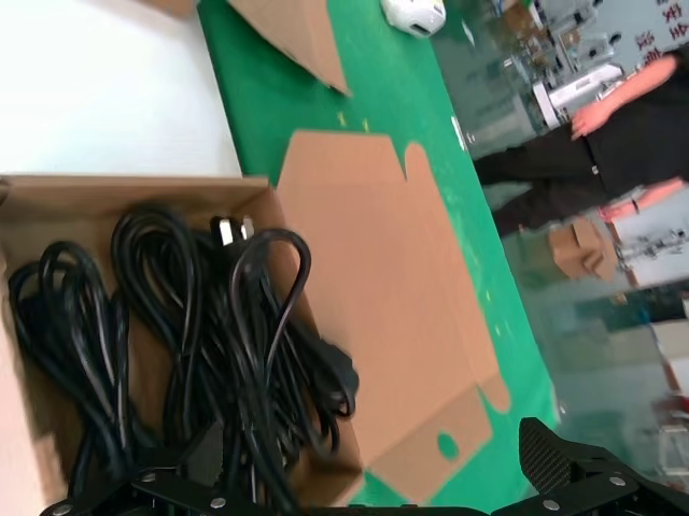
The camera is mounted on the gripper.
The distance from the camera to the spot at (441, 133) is 76.4 centimeters.
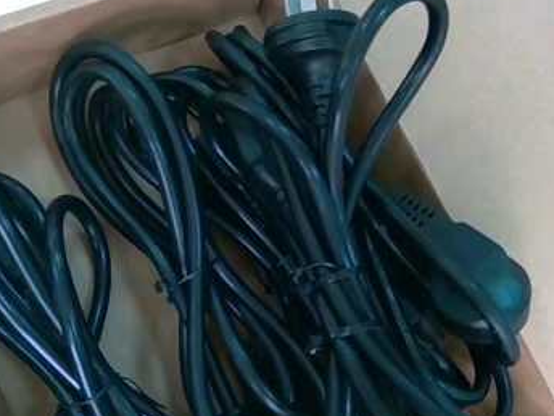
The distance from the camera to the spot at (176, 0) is 26.2 centimeters.
